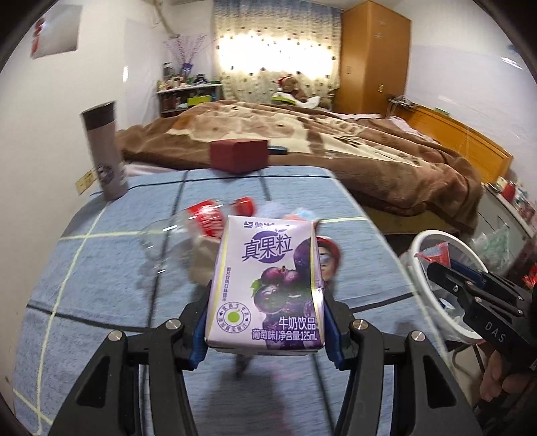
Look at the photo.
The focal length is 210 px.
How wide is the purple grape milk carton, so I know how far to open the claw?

Roughly 0.051 m.

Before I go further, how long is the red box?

Roughly 0.129 m.

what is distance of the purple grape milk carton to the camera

Roughly 0.084 m.

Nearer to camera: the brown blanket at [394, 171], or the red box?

The red box.

